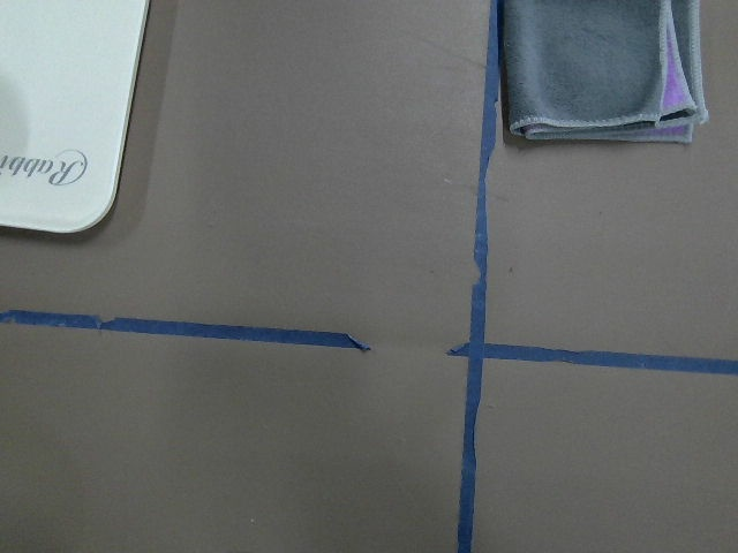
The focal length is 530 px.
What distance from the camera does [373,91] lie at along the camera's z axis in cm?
39.0

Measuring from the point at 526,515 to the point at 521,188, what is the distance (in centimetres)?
22.4

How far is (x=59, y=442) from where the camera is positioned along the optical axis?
14.81 inches

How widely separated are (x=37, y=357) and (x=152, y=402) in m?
0.091

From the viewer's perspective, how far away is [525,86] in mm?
364

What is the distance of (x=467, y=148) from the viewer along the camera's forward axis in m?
0.383

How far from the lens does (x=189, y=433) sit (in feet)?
1.223

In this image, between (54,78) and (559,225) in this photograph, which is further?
(54,78)

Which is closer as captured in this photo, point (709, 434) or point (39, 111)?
point (709, 434)

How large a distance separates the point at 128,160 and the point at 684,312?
41.0cm

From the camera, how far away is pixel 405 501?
362 millimetres

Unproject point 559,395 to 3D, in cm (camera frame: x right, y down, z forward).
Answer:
(12.9, 8.3, 36.4)

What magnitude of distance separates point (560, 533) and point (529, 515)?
0.024m

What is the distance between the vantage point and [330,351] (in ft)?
1.226

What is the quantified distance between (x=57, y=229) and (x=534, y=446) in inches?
14.46

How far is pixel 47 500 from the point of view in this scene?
1.223 feet

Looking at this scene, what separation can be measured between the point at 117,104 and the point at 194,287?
14.9 cm

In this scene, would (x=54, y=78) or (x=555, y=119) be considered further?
(x=54, y=78)

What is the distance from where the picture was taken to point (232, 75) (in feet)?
1.298

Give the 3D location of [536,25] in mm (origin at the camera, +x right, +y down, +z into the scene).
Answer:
(117, -176, 376)

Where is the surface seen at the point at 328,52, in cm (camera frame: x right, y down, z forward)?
(-3.1, -16.5, 39.4)
